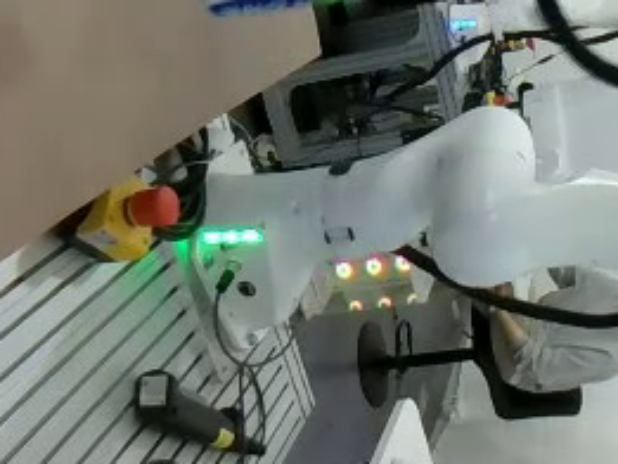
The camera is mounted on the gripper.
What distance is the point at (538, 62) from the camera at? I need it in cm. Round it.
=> 325
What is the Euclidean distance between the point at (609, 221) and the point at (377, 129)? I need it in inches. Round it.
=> 84
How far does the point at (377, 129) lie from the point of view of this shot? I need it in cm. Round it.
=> 295
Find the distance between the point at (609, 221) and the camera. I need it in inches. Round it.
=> 33
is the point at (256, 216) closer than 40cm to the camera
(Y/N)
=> N
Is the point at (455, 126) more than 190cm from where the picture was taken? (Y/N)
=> N
